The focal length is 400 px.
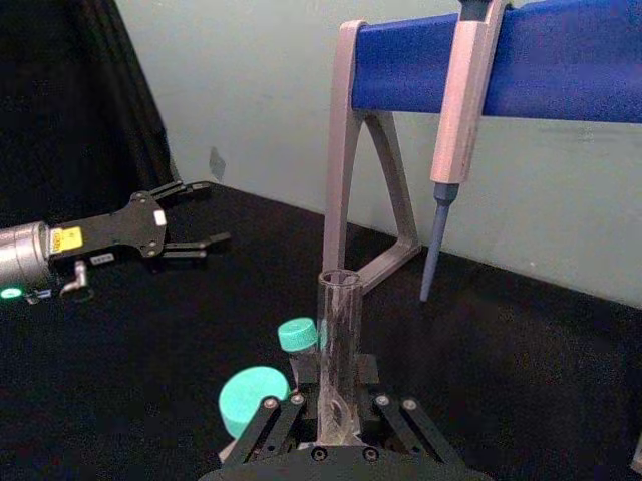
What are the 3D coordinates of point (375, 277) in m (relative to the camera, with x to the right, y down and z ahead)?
(0.066, 0.042, 0.455)

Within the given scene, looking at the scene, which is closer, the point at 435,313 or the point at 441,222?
the point at 441,222

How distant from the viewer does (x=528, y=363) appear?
33.3 centimetres

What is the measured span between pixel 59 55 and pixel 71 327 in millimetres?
623

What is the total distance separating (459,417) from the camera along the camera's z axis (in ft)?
0.985

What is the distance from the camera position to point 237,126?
0.723m

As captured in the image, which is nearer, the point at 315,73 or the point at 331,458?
the point at 331,458

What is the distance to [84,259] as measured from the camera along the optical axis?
33.7 centimetres

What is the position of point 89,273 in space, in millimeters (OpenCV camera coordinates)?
(-197, 28, 338)

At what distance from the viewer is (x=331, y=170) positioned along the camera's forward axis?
373mm

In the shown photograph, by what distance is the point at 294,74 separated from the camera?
1.848 ft

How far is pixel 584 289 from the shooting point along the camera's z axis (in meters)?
0.405

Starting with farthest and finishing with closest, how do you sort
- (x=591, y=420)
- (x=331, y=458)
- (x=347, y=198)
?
1. (x=347, y=198)
2. (x=591, y=420)
3. (x=331, y=458)

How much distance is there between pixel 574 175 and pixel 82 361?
0.523 metres

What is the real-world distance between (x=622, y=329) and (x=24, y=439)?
0.531 meters

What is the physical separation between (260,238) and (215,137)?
304 mm

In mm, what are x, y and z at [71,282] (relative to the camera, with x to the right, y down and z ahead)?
(-205, 34, 325)

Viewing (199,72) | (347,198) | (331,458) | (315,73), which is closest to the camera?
(331,458)

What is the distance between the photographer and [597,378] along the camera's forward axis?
1.020 feet

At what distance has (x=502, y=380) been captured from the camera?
1.058ft

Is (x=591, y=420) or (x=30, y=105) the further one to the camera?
(x=30, y=105)

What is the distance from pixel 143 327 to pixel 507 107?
0.420m

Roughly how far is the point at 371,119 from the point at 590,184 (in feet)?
0.691
